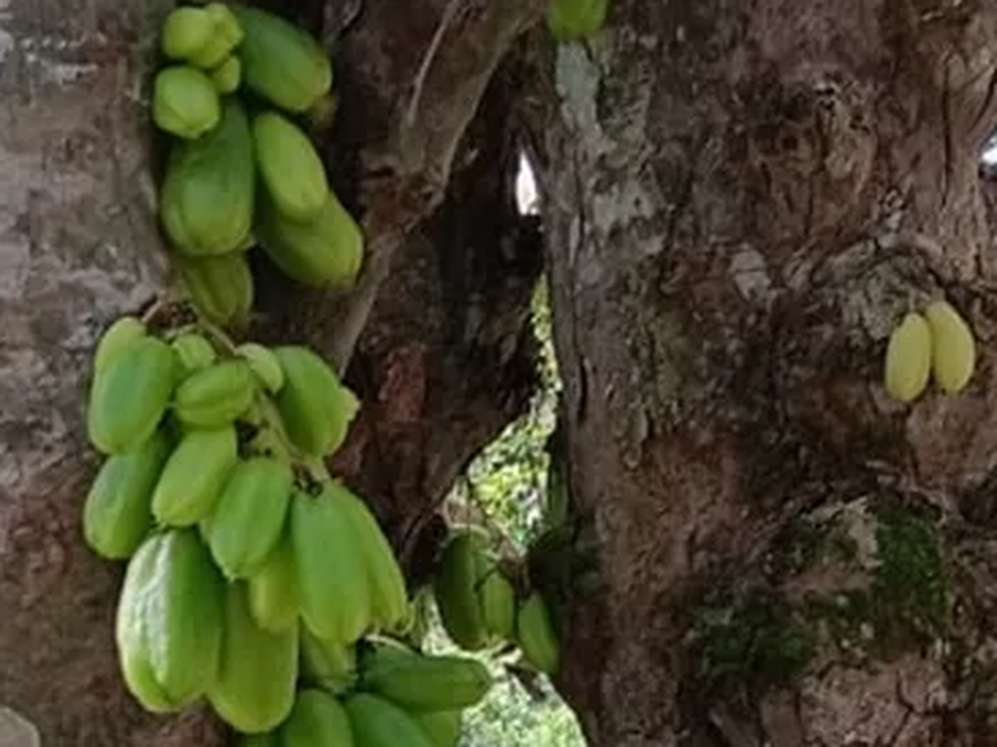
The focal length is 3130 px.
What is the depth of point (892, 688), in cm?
137.8
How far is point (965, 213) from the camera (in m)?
1.489
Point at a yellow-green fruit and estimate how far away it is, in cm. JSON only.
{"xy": [172, 617], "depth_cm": 109.6}
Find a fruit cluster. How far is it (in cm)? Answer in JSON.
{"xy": [248, 158], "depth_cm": 120.0}
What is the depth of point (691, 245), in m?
1.454
